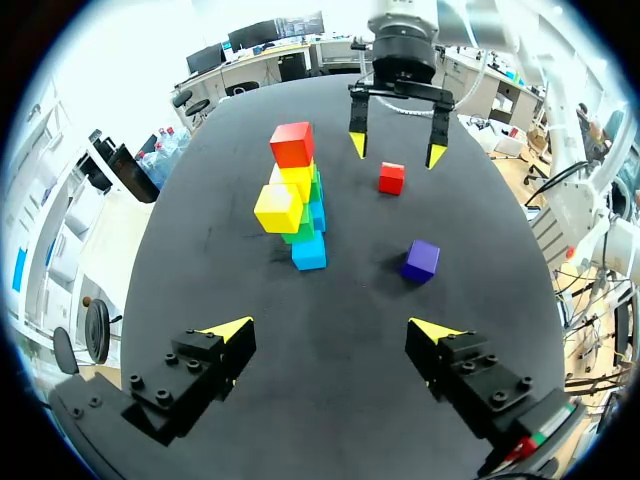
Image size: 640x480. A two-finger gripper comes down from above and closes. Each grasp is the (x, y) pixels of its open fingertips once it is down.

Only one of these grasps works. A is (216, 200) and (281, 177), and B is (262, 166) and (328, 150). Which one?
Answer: B

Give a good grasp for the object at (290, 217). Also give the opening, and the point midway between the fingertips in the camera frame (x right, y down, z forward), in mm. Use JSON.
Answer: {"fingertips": [[256, 164], [335, 162]], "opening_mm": 78, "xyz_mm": [-34, -76, 182]}

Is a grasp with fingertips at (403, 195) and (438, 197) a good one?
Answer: No

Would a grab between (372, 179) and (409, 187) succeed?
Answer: Yes

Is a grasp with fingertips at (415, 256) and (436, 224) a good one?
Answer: No

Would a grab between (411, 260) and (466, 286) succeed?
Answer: No

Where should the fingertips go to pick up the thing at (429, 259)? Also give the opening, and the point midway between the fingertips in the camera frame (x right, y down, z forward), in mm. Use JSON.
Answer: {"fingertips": [[395, 256], [439, 273]], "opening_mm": 52, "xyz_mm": [94, 22, 210]}

